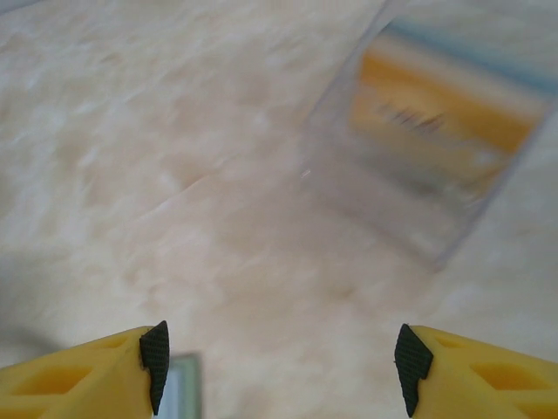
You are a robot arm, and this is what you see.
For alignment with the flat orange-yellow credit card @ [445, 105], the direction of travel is right.
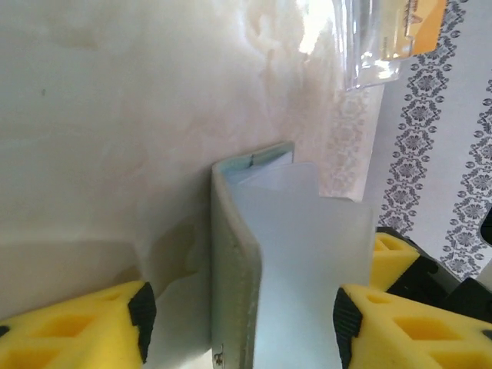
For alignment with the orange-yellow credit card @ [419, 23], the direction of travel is right.
